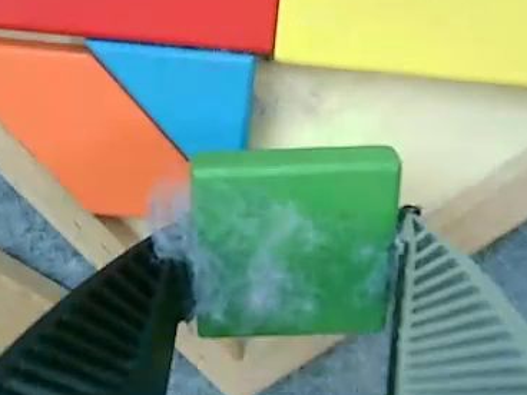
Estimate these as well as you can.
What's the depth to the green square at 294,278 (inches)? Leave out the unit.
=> 4.6
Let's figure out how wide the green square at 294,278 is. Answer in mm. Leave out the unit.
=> 35
